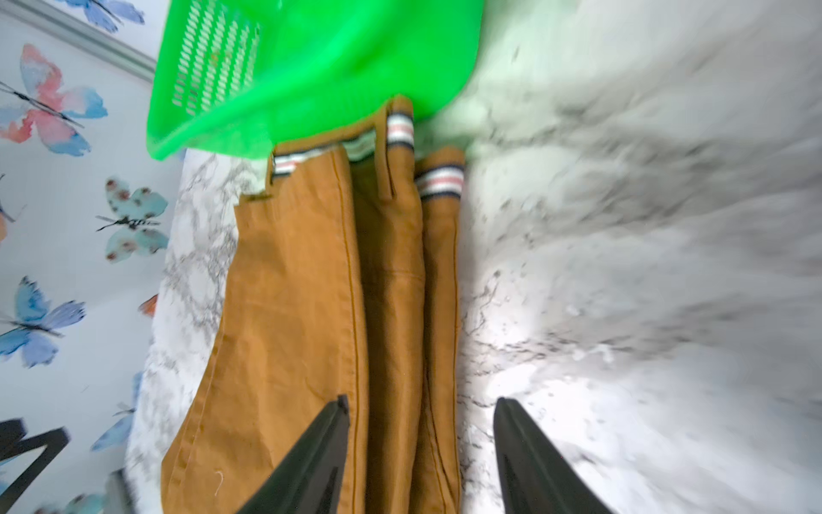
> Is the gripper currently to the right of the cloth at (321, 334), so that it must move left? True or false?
true
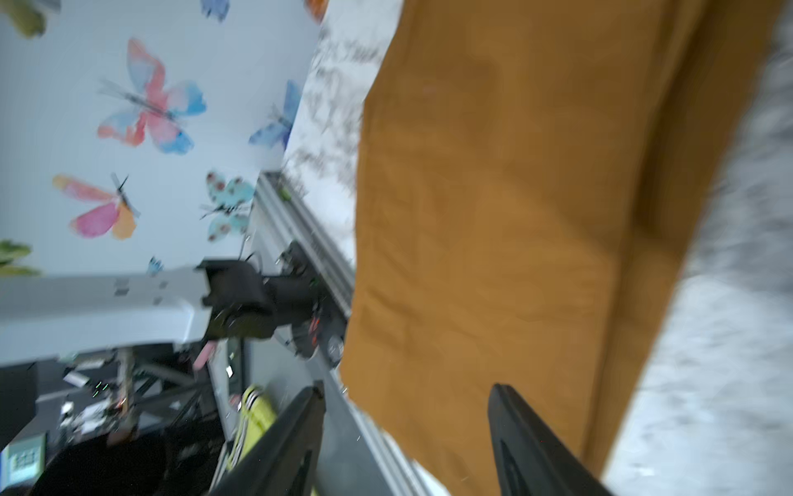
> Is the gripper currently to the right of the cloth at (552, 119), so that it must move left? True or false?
false
